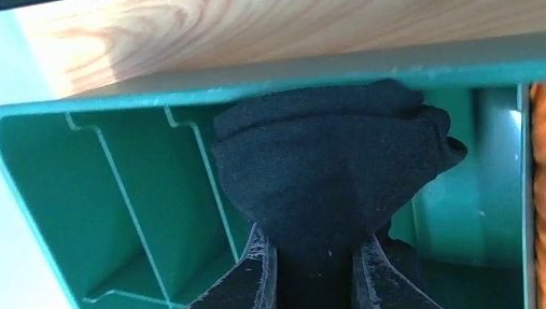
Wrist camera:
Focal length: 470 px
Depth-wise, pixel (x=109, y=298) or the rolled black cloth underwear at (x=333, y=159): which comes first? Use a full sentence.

Weighing pixel (x=109, y=298) against the rolled black cloth underwear at (x=333, y=159) for camera distance, the nearer is the rolled black cloth underwear at (x=333, y=159).

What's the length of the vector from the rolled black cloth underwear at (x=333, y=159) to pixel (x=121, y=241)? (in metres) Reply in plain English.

Straight-line distance, the rolled black cloth underwear at (x=333, y=159) to pixel (x=121, y=241): 0.216 meters.

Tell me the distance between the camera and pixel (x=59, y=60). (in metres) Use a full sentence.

The distance between the lens and pixel (x=59, y=60) is 0.333 meters.

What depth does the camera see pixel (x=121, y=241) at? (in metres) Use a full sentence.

The camera depth at pixel (x=121, y=241) is 0.297 meters.

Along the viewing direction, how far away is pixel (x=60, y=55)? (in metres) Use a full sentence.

The range from the camera to pixel (x=60, y=55) is 0.331 meters.

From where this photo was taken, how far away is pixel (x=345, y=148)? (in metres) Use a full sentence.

The distance between the camera and pixel (x=345, y=148) comes out to 0.118 meters.

